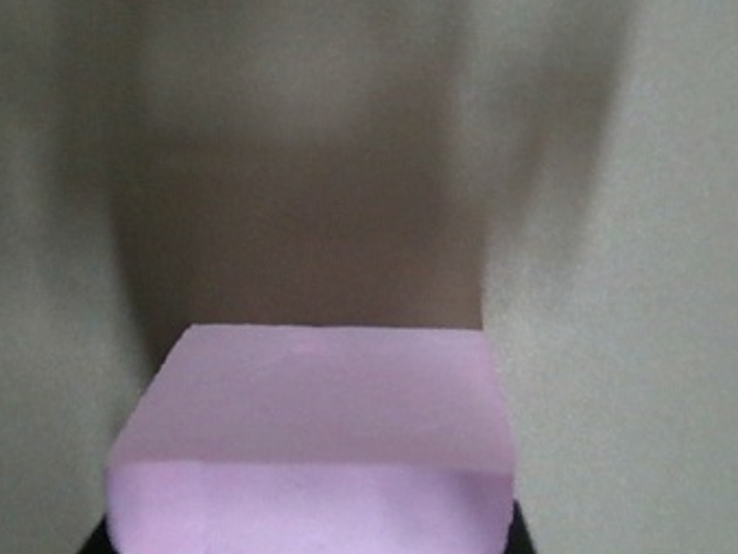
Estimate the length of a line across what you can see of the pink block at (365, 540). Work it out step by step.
Real size ≈ 6.1 cm
Endpoints: (114, 540), (503, 540)
Size in pixels = 503 − 114 = 389 px
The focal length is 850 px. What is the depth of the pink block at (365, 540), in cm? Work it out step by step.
Depth = focal length × real size / size in pixels = 850 × 6.1 / 389 = 13.3 cm
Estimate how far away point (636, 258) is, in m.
0.173
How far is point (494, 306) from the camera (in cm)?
17.8
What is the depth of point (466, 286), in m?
0.176
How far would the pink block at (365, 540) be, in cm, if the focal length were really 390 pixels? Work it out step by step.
Depth = focal length × real size / size in pixels = 390 × 6.1 / 389 = 6.1 cm
